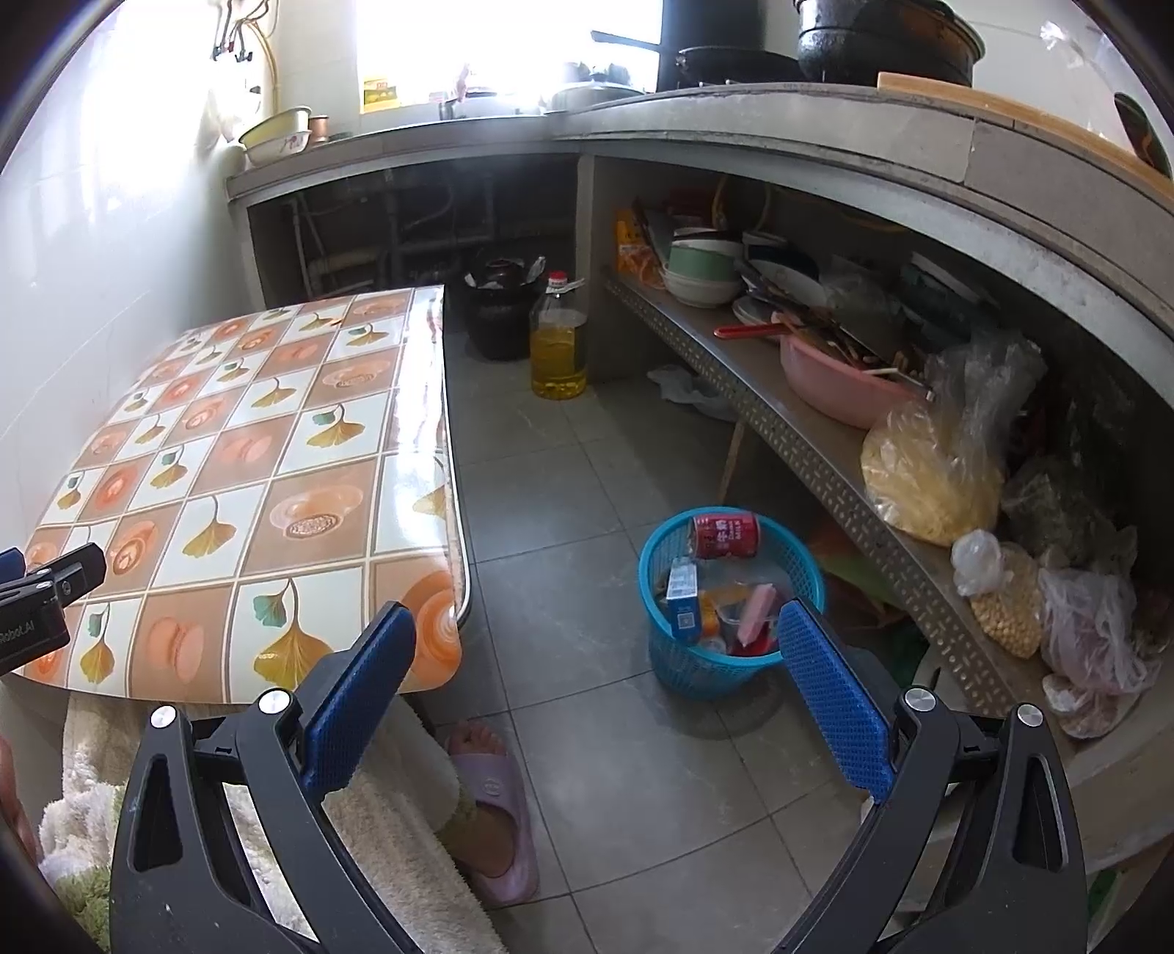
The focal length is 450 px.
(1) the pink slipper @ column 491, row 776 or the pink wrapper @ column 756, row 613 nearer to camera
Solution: The pink slipper.
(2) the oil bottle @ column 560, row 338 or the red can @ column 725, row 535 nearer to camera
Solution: The red can.
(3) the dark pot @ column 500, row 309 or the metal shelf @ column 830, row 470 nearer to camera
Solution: The metal shelf.
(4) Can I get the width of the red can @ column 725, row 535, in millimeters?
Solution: 58 mm.
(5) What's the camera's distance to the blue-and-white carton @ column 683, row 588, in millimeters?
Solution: 484 mm.
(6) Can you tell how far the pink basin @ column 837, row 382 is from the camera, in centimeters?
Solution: 51.1 cm.
